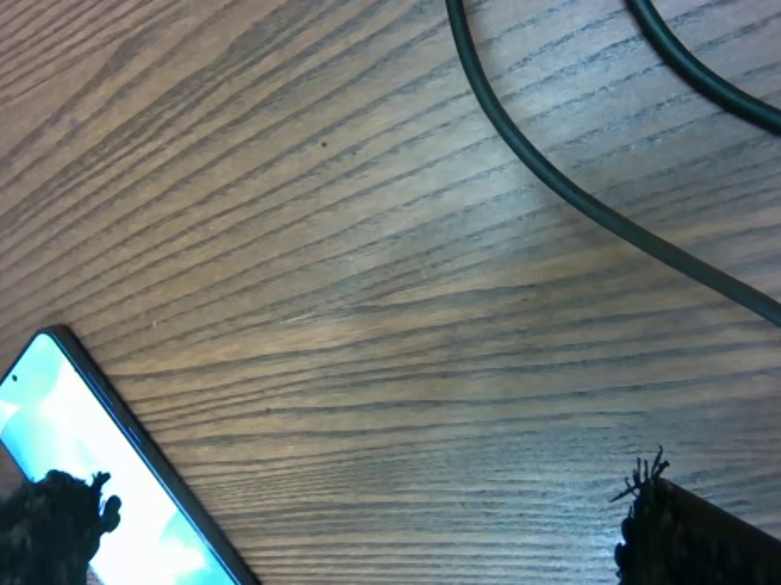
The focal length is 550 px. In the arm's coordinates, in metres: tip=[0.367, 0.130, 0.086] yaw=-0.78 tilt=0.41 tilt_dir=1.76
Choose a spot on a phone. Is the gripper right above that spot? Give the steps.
Phone: pixel (166, 565)
Spot straight below the gripper: (465, 355)
Error right in the image: about -0.124 m
Error up in the image: about -0.109 m
Image right, in the arm's axes = (cos(yaw), sin(yaw)) = (cos(-0.78), sin(-0.78)) = (0.711, -0.703)
Image up, in the arm's axes = (-sin(yaw), cos(yaw)) = (0.703, 0.711)
Move = error right * image right + error up * image up = -0.124 * (0.711, -0.703) + (-0.109) * (0.703, 0.711) = (-0.165, 0.010) m
New position = tip + move = (0.367, 0.130) + (-0.165, 0.010) = (0.202, 0.140) m
Distance to move = sqrt((-0.165)^2 + 0.010^2) = 0.165 m
Lined up (within 0.02 m)? 0.165 >= 0.02, so no
